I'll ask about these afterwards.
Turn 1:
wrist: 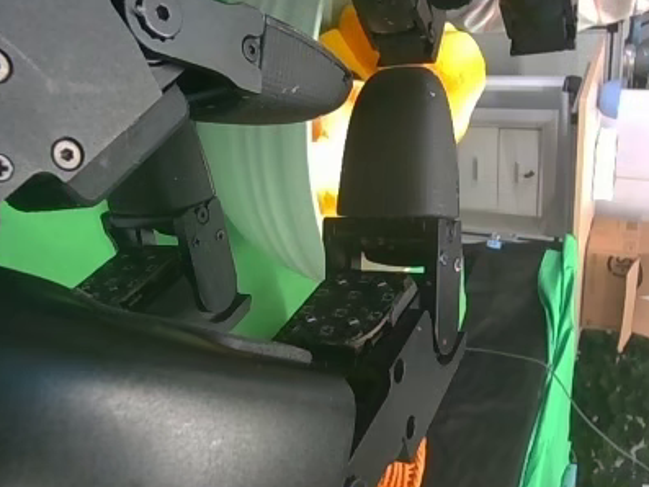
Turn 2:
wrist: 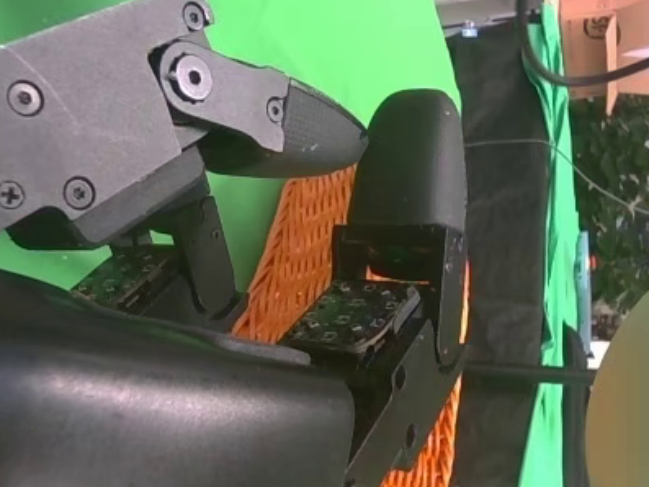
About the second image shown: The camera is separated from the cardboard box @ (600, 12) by 7.0 ft.
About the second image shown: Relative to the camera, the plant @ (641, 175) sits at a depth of 13.8 ft.
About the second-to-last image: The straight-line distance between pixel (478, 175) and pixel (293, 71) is 7.4 ft.
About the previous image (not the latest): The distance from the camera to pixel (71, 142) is 0.3 ft.
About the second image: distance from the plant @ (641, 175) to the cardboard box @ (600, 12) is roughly 8.0 ft
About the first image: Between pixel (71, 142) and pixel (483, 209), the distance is 7.7 ft.
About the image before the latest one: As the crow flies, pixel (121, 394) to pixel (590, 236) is 8.1 ft.
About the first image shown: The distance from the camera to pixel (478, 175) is 7.6 ft.
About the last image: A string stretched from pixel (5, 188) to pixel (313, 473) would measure 0.2 ft.
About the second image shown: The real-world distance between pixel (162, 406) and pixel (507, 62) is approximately 4.0 ft.
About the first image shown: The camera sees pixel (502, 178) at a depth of 7.5 ft.
